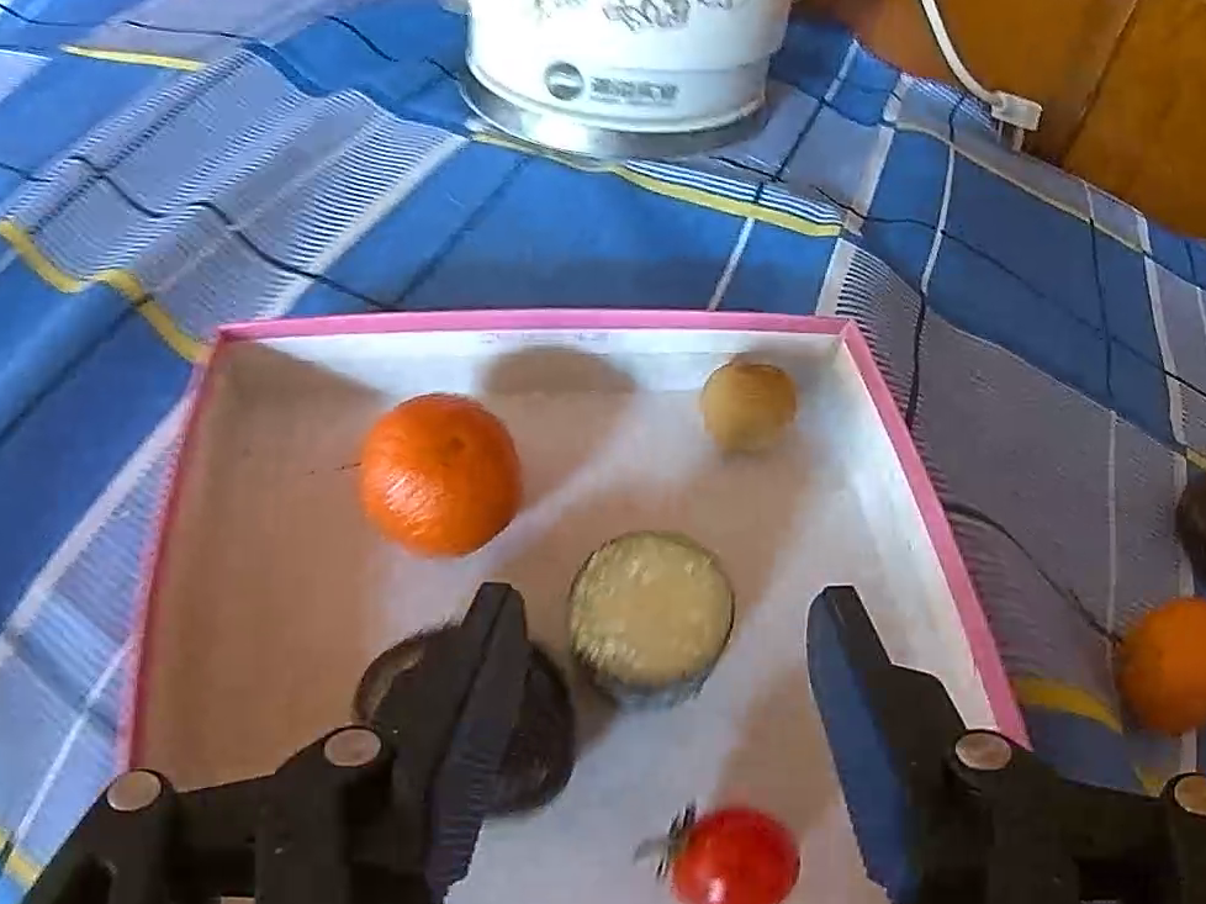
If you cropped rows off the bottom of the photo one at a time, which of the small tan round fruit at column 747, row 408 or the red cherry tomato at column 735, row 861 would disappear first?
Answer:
the red cherry tomato
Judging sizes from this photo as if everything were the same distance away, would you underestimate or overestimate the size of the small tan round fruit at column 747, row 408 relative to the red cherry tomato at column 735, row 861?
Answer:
underestimate
